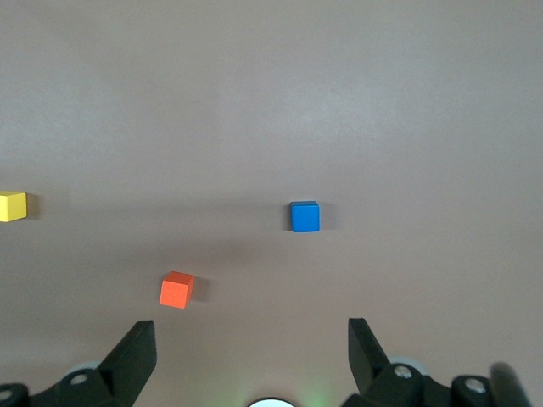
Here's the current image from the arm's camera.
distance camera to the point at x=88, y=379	10.4 cm
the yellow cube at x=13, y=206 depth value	61.4 cm
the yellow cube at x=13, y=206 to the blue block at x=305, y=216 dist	54.9 cm
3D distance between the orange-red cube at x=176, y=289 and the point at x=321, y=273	28.3 cm
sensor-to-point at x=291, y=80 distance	60.0 cm
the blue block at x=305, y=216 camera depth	59.3 cm
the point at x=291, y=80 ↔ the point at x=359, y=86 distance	12.5 cm
